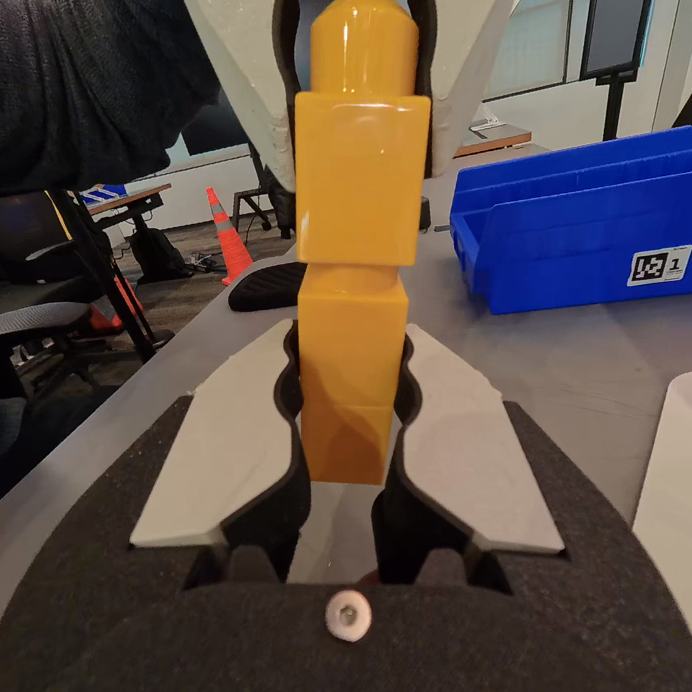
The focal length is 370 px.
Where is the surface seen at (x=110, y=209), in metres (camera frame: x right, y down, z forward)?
(-1.511, -0.868, 2.423)

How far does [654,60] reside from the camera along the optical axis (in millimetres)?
3829

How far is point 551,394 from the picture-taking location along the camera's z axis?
0.823ft

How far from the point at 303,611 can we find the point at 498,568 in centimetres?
3.1

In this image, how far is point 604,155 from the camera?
17.25 inches

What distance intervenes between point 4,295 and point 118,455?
6.472 ft

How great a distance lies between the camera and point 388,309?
0.106 m

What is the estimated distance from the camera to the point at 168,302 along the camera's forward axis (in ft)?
9.581

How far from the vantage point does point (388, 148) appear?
3.53 inches

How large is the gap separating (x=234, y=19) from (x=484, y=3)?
5.6cm

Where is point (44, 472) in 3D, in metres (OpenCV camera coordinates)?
(-0.234, 0.099, 0.285)

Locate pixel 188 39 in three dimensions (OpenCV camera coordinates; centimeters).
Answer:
(-10.0, -19.5, 24.5)

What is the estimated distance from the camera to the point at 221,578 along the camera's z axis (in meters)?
0.065

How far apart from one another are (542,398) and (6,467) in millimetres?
455

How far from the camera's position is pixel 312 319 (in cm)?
10.8

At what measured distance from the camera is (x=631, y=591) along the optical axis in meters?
0.055

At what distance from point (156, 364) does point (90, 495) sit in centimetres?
37.8

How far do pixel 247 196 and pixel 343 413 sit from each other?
4266mm
